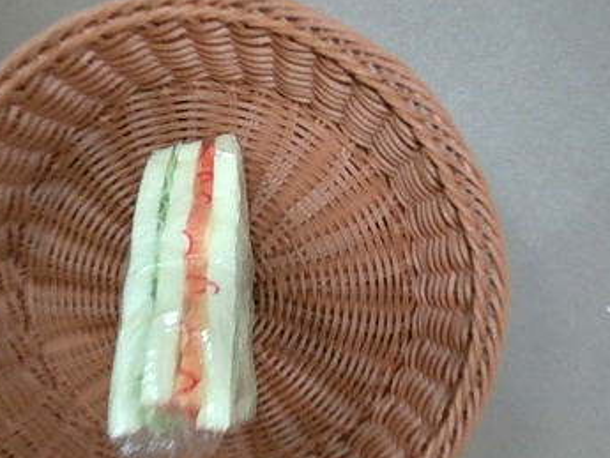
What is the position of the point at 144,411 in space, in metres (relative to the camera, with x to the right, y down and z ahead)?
(-0.063, 0.071, 0.261)

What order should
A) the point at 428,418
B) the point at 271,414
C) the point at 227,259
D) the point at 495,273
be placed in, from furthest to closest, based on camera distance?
the point at 271,414
the point at 428,418
the point at 495,273
the point at 227,259

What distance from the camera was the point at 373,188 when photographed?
0.359 m

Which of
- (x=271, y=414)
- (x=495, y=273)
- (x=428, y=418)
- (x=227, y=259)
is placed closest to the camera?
(x=227, y=259)

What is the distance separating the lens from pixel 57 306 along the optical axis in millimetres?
374

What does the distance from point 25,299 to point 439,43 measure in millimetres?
261

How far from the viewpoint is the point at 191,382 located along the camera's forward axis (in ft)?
0.869

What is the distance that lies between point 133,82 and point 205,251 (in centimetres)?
10.8

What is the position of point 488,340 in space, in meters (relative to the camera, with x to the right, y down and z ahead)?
(0.085, 0.052, 0.319)

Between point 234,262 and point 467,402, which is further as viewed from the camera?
point 467,402

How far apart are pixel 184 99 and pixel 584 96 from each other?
20.1 cm

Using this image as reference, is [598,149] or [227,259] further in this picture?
[598,149]

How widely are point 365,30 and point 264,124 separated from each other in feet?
0.227

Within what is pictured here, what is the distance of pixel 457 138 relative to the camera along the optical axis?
30.9 centimetres

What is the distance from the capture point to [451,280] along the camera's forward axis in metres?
0.336

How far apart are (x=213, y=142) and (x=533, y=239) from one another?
0.571 feet

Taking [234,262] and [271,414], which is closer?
[234,262]

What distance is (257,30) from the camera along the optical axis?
1.029 feet

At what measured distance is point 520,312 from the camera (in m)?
0.375

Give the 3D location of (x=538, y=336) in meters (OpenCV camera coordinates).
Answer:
(0.126, 0.059, 0.376)

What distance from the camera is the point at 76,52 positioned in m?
0.320

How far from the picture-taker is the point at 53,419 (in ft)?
1.218

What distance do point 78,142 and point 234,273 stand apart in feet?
0.430
